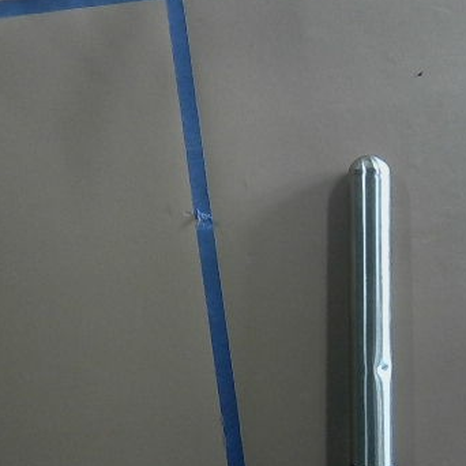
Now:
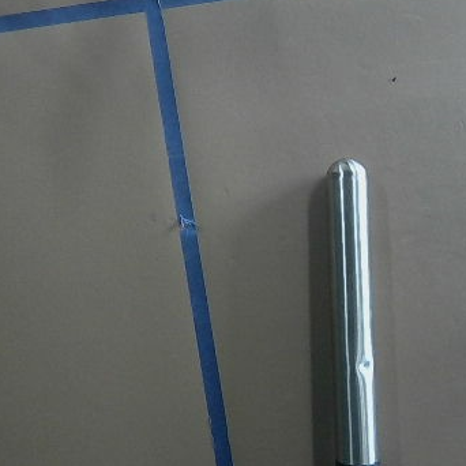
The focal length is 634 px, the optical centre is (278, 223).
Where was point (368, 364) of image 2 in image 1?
[386, 367]
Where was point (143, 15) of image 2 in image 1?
[163, 1]
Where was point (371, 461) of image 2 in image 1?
[386, 465]
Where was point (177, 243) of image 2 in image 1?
[193, 237]
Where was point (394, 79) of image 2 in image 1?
[420, 74]
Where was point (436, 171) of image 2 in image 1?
[461, 170]
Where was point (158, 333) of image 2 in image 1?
[172, 329]
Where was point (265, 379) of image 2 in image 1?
[279, 378]
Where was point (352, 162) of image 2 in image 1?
[375, 159]
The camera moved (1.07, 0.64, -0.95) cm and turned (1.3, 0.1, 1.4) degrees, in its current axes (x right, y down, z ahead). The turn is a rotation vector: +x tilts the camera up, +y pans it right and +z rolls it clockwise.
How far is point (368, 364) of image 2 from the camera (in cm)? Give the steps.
In image 1: (386, 367)
Lens distortion: small
Corrected for the turn = (386, 367) rotated by (-1.3, -0.1, -1.4) degrees = (389, 379)
Disparity in x = 389 - 368 = 21 px
Pixels from centre = 389 - 278 = 111 px
Depth = (focal length * move right - pixels from centre * move ahead) / disparity = (634 * 1.07 - 111 * (-0.95)) / 21 = (678.38 - (-105.45)) / 21 = 783.83 / 21 = 37.3 cm
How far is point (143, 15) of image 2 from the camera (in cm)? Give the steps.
In image 1: (163, 1)
Lens distortion: small
Corrected for the turn = (163, 1) rotated by (-1.3, -0.1, -1.4) degrees = (158, 20)
Disparity in x = 158 - 143 = 15 px
Pixels from centre = 158 - 278 = -120 px
Depth = (focal length * move right - pixels from centre * move ahead) / disparity = (634 * 1.07 - (-120) * (-0.95)) / 15 = (678.38 - 114) / 15 = 564.38 / 15 = 37.6 cm
